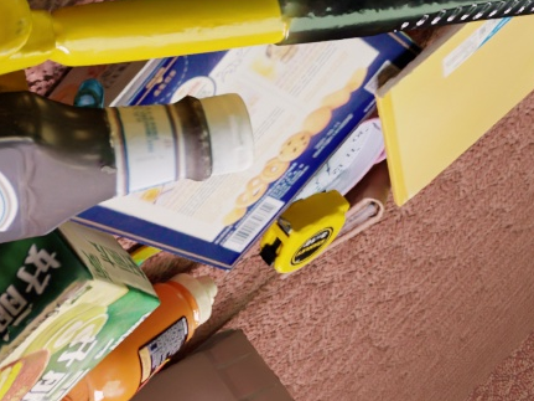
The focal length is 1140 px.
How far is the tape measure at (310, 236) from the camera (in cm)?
73.1
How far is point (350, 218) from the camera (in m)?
0.847
